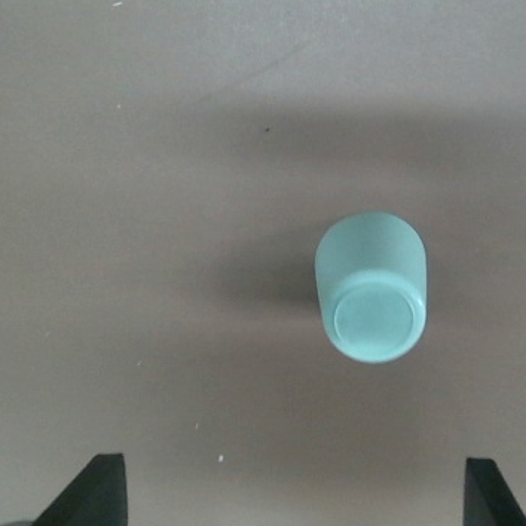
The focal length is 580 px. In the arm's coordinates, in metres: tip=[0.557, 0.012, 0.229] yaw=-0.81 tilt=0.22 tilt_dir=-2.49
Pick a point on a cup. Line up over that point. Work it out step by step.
Cup: pixel (372, 289)
Where the gripper would land: (325, 261)
Offset right in the image: about 0.025 m
Offset up in the image: about -0.001 m
Image right, in the arm's axes = (cos(yaw), sin(yaw)) = (cos(-0.81), sin(-0.81)) = (0.689, -0.724)
Image up, in the arm's axes = (-sin(yaw), cos(yaw)) = (0.724, 0.689)
Move = offset right * image right + offset up * image up = 0.025 * (0.689, -0.724) + (-0.001) * (0.724, 0.689) = (0.017, -0.019) m
Target = tip + move = (0.557, 0.012) + (0.017, -0.019) = (0.574, -0.007) m
Length of the move = sqrt(0.017^2 + (-0.019)^2) = 0.025 m
Lined up already (within 0.02 m)? 0.025 >= 0.02, so no
